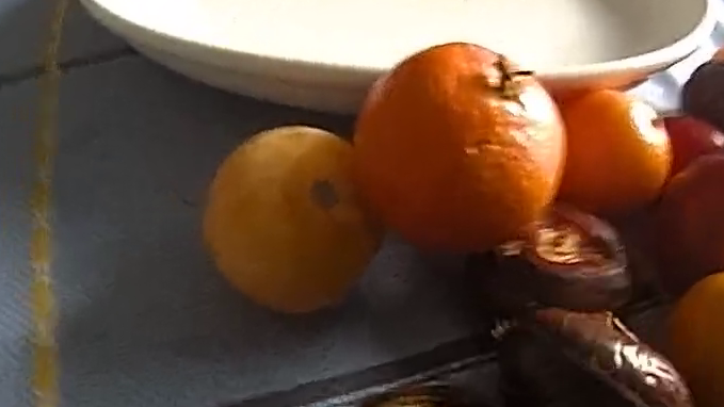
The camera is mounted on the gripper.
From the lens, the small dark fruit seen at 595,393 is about 9.9 cm away.
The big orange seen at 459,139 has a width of 4.2 cm.
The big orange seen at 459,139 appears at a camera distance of 11.7 cm.
